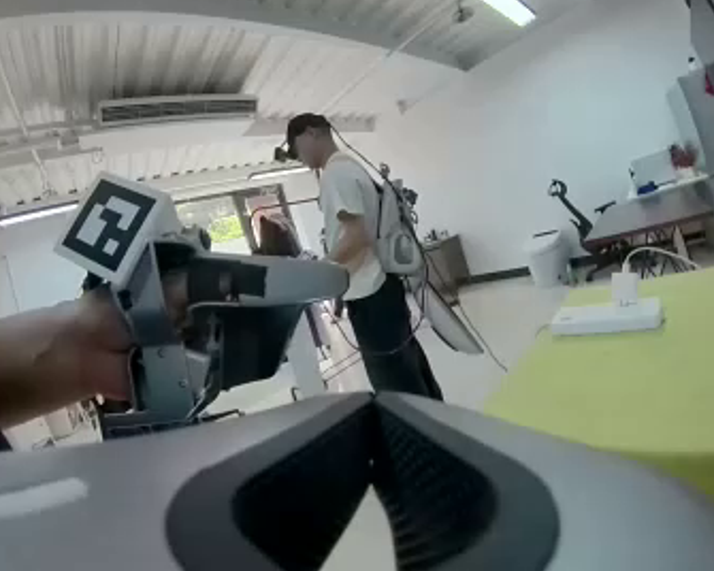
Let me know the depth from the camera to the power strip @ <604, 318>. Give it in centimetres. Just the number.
52

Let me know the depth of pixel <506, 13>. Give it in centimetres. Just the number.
185

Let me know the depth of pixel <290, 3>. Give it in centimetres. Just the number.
177

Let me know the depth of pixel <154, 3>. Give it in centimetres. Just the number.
127

